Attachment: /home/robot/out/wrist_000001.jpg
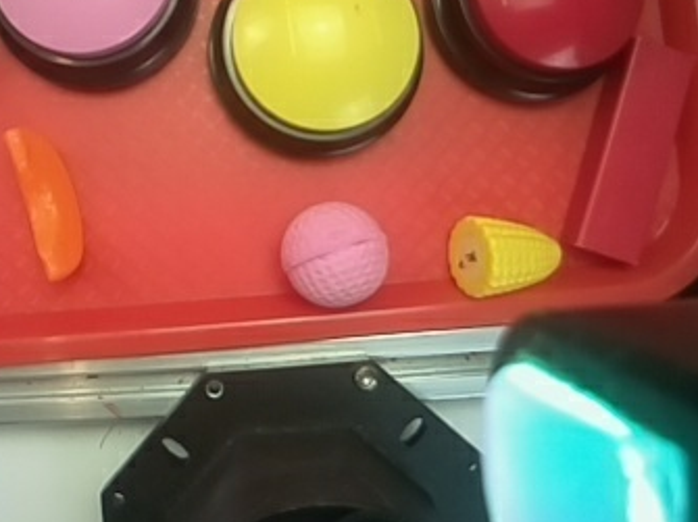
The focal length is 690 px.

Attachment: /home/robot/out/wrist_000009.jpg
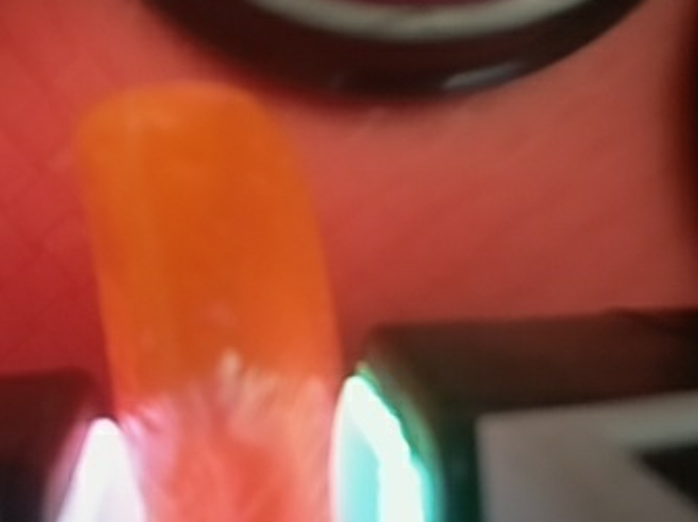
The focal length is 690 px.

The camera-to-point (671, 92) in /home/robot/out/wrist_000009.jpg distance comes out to 112 millimetres.
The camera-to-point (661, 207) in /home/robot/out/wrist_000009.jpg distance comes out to 115 millimetres.
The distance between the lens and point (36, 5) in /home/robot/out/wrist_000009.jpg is 96 millimetres.
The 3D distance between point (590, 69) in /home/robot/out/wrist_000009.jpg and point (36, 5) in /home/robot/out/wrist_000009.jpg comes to 87 millimetres.
